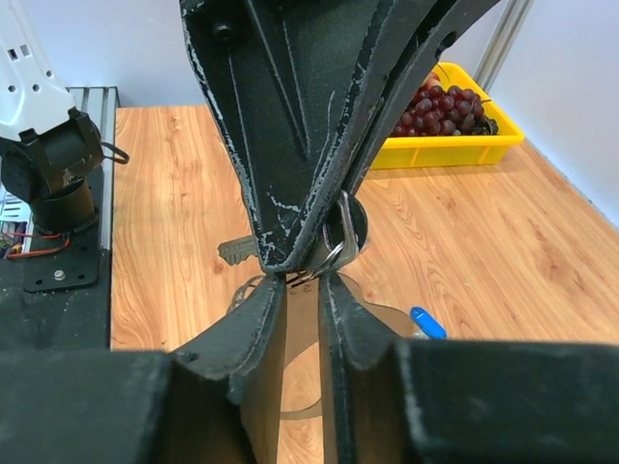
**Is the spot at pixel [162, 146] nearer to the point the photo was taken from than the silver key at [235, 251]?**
no

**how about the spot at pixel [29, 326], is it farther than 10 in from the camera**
yes

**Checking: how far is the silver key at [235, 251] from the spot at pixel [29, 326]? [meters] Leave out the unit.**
0.365

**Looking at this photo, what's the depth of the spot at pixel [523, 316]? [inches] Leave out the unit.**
19.6

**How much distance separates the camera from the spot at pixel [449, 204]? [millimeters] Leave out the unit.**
615

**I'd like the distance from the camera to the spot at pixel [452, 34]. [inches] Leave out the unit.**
4.6

